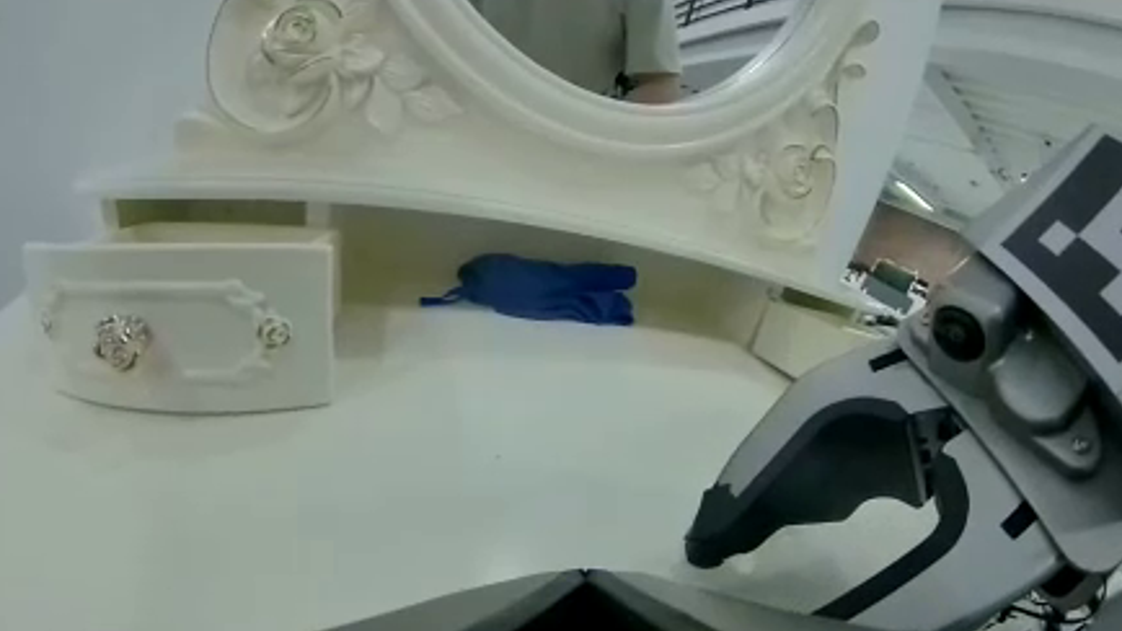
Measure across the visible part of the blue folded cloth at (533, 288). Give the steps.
True span ≈ 15.6 cm
Endpoints: (457, 281), (630, 297)
Apparent span = √((630 − 457)² + (297 − 281)²) = 174 px
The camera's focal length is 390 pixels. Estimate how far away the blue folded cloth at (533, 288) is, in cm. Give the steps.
Distance = focal length × true span ÷ apparent span = 390 × 15.6 ÷ 174 = 35.0 cm
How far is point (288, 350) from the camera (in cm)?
14.6
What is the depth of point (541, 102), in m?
0.29
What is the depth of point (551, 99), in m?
0.29
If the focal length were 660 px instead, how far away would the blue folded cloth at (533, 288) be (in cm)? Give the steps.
Distance = focal length × true span ÷ apparent span = 660 × 15.6 ÷ 174 = 59.2 cm
